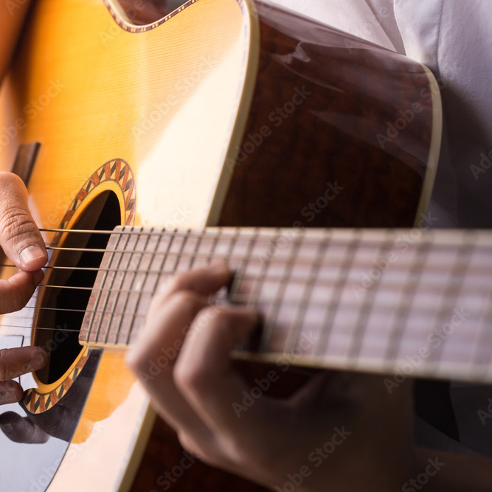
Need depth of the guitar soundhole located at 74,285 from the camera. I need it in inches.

Estimated at 14.8 inches.

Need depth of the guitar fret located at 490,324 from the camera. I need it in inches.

Estimated at 8.2 inches.

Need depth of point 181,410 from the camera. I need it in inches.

Estimated at 9.9 inches.

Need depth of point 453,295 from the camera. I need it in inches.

Estimated at 8.4 inches.

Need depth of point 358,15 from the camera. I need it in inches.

Estimated at 15.5 inches.

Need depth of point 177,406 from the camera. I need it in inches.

Estimated at 9.9 inches.

